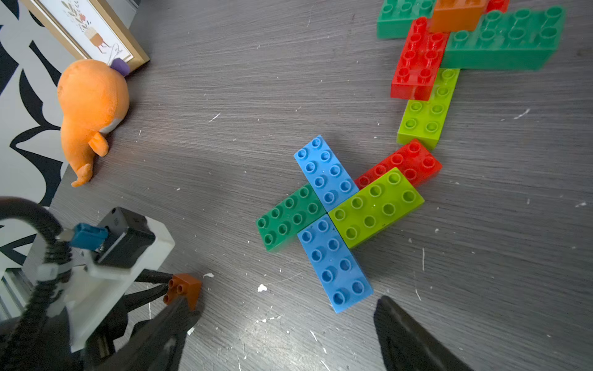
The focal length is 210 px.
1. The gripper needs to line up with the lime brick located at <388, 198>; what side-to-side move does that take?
7.8 cm right
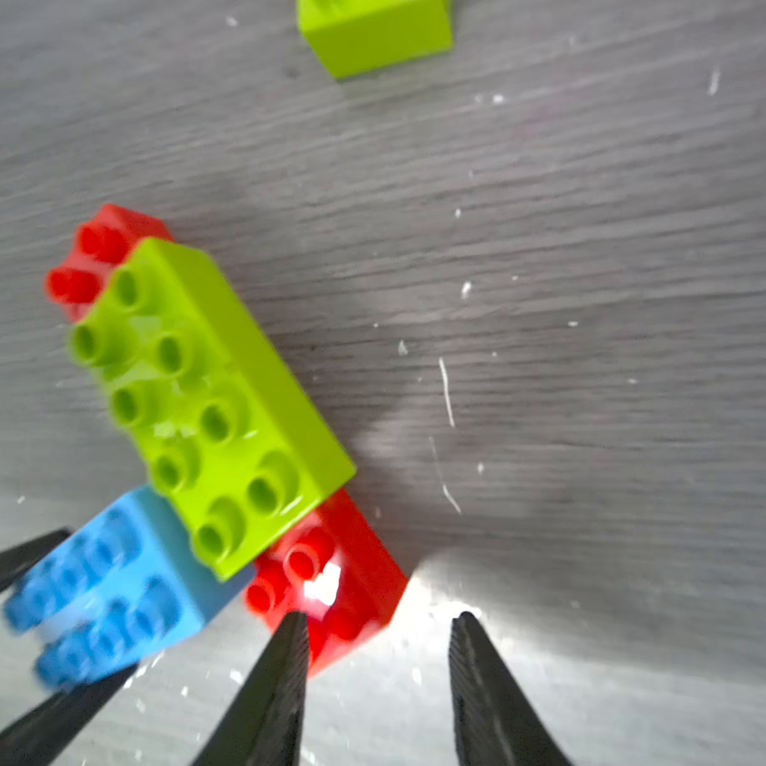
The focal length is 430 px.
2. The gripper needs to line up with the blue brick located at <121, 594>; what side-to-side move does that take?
6.3 cm left
